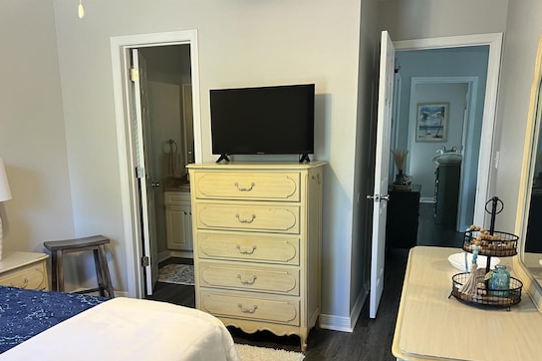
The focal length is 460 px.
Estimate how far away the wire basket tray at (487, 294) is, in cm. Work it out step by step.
Edges: (451, 288), (522, 293)
Real size ≈ 24.0 cm
Size in the image = sqrt((522 - 451)^2 + (293 - 288)^2) = 71 px
Distance from the camera = focal length * real size / size in the image = 460 * 24.0 / 71 = 155.5 cm
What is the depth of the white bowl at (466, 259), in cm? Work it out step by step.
Edges: (448, 256), (498, 264)
Real size ≈ 21.0 cm
Size in the image = sqrt((498 - 448)^2 + (264 - 256)^2) = 51 px
Distance from the camera = focal length * real size / size in the image = 460 * 21.0 / 51 = 189.4 cm
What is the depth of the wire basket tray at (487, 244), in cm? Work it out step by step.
Edges: (463, 239), (517, 247)
Real size ≈ 18.6 cm
Size in the image = sqrt((517 - 463)^2 + (247 - 239)^2) = 55 px
Distance from the camera = focal length * real size / size in the image = 460 * 18.6 / 55 = 155.6 cm
